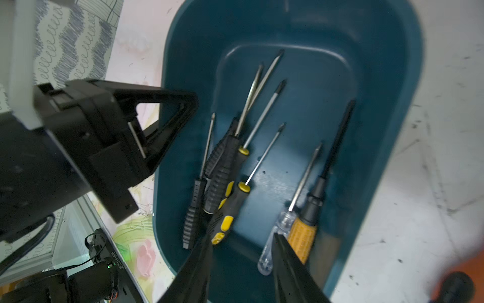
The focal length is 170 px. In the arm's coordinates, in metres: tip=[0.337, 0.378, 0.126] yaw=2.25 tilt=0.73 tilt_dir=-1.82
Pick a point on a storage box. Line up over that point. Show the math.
Storage box: pixel (392, 131)
Spot straight below the gripper: (281, 210)
Gap right in the image ≈ 0.074 m
Gap up in the image ≈ 0.058 m
Image right, in the arm's axes = (cos(yaw), sin(yaw)) = (cos(2.25), sin(2.25)) = (-0.628, 0.778)
Image up, in the arm's axes = (-sin(yaw), cos(yaw)) = (-0.778, -0.628)
Move = gap right * image right + gap up * image up = 0.074 * (-0.628, 0.778) + 0.058 * (-0.778, -0.628) = (-0.092, 0.021) m
New position = tip + move = (0.337, 0.378) + (-0.092, 0.021) = (0.245, 0.399) m
Length of the move = sqrt((-0.092)^2 + 0.021^2) = 0.094 m
Lined up before moving (within 0.02 m)? 0.094 >= 0.02, so no
